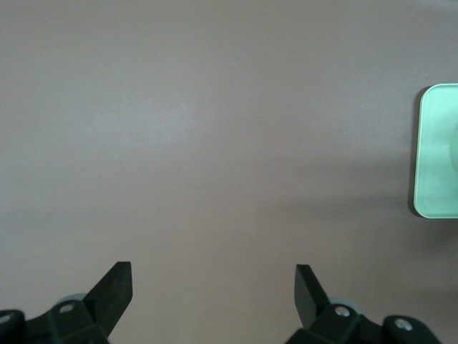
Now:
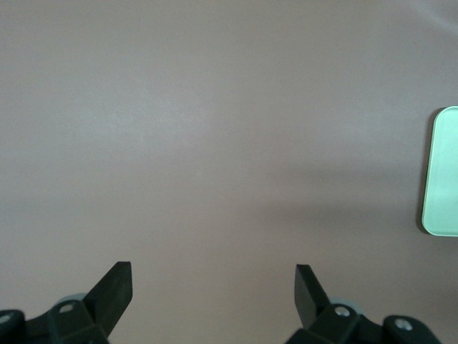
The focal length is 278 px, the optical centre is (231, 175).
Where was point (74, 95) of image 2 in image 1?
[58, 97]
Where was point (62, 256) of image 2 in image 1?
[56, 256]
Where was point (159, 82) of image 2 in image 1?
[139, 79]
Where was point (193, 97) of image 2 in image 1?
[174, 92]
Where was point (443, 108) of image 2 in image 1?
[429, 87]
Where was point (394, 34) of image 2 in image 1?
[374, 13]
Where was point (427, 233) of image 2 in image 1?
[421, 216]
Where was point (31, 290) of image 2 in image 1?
[28, 291]
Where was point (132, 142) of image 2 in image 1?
[117, 140]
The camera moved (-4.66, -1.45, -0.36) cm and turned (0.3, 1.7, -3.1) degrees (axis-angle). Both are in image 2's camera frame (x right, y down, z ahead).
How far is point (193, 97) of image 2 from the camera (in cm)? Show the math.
In image 1: (174, 92)
Lens distortion: small
With the camera's turn undone = (174, 92) rotated by (-0.3, -1.7, 3.1) degrees = (170, 90)
Disparity in x = 170 - 193 = -23 px
Pixels from centre = 170 - 231 = -61 px
Depth = (focal length * move right - pixels from centre * move ahead) / disparity = (278 * (-4.66) - (-61) * (-0.36)) / (-23) = (-1295.48 - 21.96) / (-23) = -1317.44 / (-23) = 57.3 cm
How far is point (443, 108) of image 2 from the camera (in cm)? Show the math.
In image 1: (429, 87)
Lens distortion: small
With the camera's turn undone = (429, 87) rotated by (-0.3, -1.7, 3.1) degrees = (421, 101)
Disparity in x = 421 - 443 = -22 px
Pixels from centre = 421 - 231 = 190 px
Depth = (focal length * move right - pixels from centre * move ahead) / disparity = (278 * (-4.66) - 190 * (-0.36)) / (-22) = (-1295.48 - (-68.4)) / (-22) = -1227.08 / (-22) = 55.8 cm
